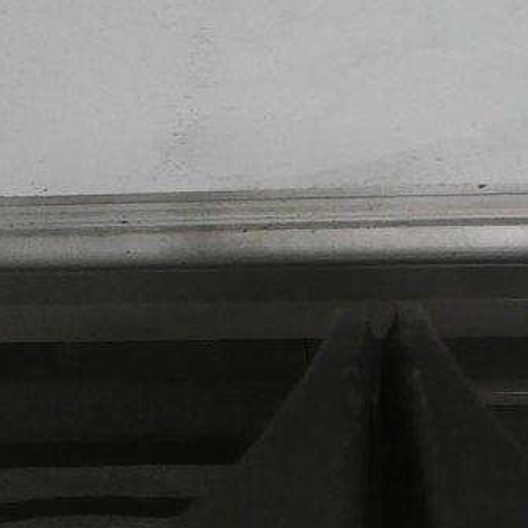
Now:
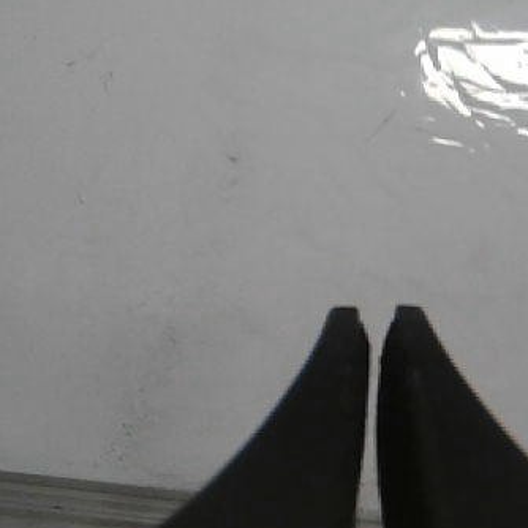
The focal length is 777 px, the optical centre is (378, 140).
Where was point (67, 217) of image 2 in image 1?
out of view
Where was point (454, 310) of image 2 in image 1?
out of view
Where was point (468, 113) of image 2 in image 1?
out of view
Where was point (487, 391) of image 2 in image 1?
out of view
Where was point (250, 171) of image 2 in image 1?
out of view
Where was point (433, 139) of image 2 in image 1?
out of view
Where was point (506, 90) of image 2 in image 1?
out of view
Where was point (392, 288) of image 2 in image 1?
out of view
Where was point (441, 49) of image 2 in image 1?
out of view
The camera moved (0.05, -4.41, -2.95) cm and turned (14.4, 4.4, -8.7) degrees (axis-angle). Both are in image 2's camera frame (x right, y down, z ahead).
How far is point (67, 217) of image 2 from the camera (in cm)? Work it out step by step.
Match in image 1: out of view, so can't triangulate
Depth by eye ≈ 25.8 cm
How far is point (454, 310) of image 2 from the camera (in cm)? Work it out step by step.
Match in image 1: out of view, so can't triangulate
Depth by eye ≈ 25.2 cm
